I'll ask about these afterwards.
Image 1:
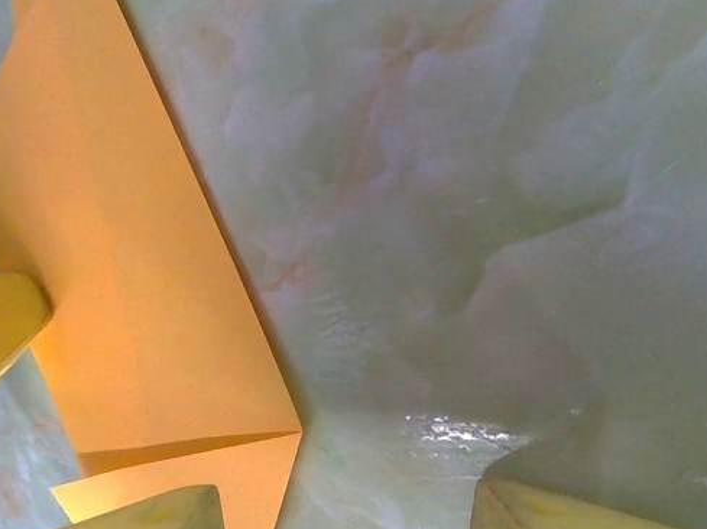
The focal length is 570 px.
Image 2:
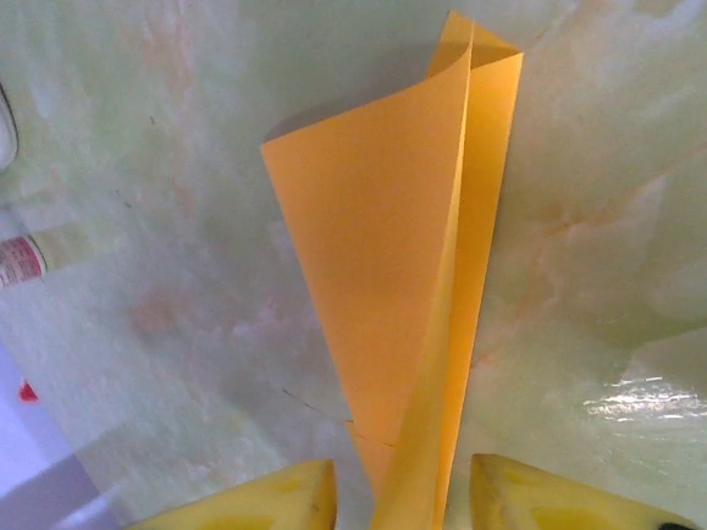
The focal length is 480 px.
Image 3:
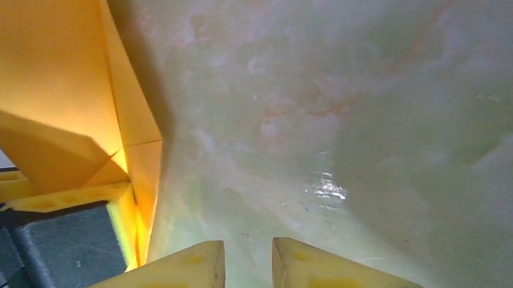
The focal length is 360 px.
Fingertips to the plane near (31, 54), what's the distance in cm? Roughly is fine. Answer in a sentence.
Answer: Right now, the plane near (31, 54) is 13 centimetres from the gripper tips.
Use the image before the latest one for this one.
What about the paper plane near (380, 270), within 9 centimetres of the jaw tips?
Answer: Yes
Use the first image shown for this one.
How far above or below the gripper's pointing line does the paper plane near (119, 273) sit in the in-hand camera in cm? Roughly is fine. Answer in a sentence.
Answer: In gripper coordinates, the vertical delta from the gripper's pointing axis to the paper plane near (119, 273) is 2 centimetres up.
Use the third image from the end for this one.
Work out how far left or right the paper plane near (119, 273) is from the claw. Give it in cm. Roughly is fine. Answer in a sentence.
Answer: The TCP must translate sideways to align with the paper plane near (119, 273), by 5 centimetres to the left.
